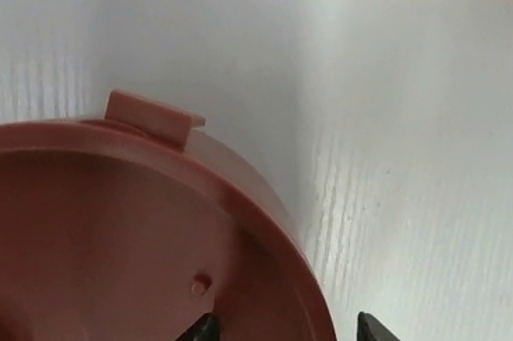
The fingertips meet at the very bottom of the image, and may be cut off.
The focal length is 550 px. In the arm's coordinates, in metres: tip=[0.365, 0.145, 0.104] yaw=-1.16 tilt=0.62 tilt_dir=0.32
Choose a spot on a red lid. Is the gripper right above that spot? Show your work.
Red lid: pixel (63, 247)
Where the gripper would land: (283, 318)
Gap right in the picture ≈ -0.059 m
Gap up in the picture ≈ 0.022 m
Picture right, in the arm's axes = (cos(yaw), sin(yaw)) = (cos(-1.16), sin(-1.16)) = (0.399, -0.917)
Picture up, in the arm's axes = (-sin(yaw), cos(yaw)) = (0.917, 0.399)
Move = gap right · picture right + gap up · picture up = -0.059 · (0.399, -0.917) + 0.022 · (0.917, 0.399) = (-0.003, 0.063) m
Target = tip + move = (0.365, 0.145) + (-0.003, 0.063) = (0.362, 0.208) m
Distance to move = √((-0.003)² + 0.063²) = 0.063 m
Lined up (within 0.02 m)? 0.063 ≥ 0.02, so no
